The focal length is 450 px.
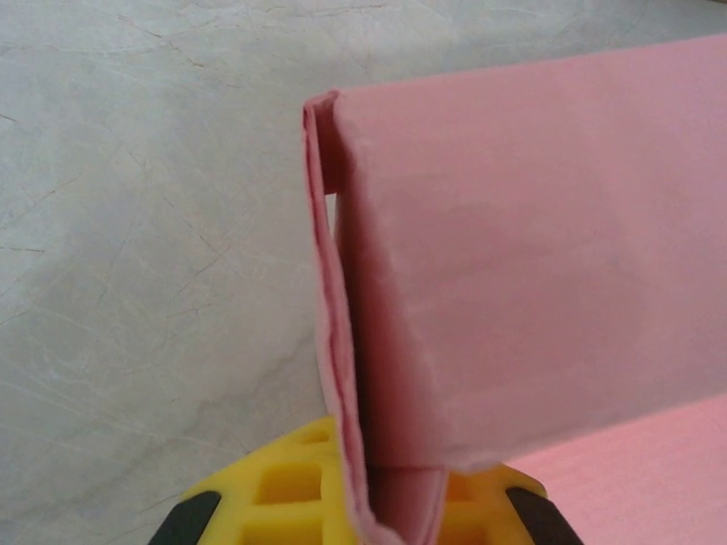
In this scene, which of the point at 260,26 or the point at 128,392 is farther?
the point at 260,26

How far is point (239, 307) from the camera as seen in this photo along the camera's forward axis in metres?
0.137

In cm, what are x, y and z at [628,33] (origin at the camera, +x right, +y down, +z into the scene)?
(11.9, -10.6, 19.4)

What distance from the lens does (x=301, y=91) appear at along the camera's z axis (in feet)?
0.528

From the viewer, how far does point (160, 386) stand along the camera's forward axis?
0.418ft

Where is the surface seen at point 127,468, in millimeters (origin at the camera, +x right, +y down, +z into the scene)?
(-63, 53, 121)

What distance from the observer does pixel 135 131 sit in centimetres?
14.7

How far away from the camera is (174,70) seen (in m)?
0.155

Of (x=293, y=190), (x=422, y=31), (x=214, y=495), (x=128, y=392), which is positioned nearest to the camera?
(x=214, y=495)

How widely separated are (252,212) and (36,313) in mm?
69

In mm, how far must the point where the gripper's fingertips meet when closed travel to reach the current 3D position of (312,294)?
58

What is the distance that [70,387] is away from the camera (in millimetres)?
124

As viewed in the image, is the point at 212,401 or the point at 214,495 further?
the point at 212,401

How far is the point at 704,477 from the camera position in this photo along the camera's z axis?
0.479 feet

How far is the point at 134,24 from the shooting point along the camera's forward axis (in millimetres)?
158

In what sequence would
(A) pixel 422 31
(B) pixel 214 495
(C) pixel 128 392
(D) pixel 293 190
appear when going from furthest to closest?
(A) pixel 422 31, (D) pixel 293 190, (C) pixel 128 392, (B) pixel 214 495

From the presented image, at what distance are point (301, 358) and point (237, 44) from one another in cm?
11.6

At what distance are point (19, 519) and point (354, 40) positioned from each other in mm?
185

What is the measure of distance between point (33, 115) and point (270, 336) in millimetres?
106

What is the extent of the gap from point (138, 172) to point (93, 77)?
0.039 meters

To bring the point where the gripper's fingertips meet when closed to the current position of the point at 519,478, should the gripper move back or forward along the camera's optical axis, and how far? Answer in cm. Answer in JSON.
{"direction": "back", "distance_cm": 2.7}

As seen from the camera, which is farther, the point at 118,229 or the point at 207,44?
the point at 207,44

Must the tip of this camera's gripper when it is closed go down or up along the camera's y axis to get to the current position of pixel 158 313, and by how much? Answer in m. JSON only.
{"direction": "up", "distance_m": 0.023}

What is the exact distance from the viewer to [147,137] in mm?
147

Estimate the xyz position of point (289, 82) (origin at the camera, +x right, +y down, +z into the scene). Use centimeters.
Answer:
(-2.5, -6.9, 16.1)

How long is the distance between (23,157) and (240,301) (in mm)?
83

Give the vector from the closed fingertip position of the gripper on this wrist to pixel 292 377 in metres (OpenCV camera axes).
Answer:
(-0.020, -0.004, 0.041)
